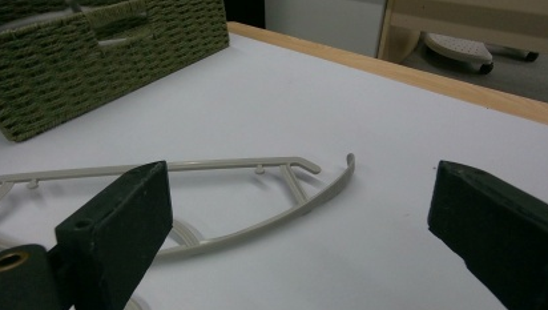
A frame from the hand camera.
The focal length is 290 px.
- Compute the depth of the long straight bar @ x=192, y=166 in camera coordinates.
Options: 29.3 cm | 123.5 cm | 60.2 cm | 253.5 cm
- 29.3 cm
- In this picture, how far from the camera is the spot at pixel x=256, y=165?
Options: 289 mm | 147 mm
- 289 mm
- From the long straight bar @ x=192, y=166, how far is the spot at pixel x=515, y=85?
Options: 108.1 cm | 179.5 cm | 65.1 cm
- 179.5 cm
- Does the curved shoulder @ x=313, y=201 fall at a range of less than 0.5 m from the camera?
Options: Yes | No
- Yes
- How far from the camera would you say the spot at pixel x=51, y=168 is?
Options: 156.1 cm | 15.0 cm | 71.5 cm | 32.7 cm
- 32.7 cm
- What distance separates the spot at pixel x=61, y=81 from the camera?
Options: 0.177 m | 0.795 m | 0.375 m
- 0.375 m
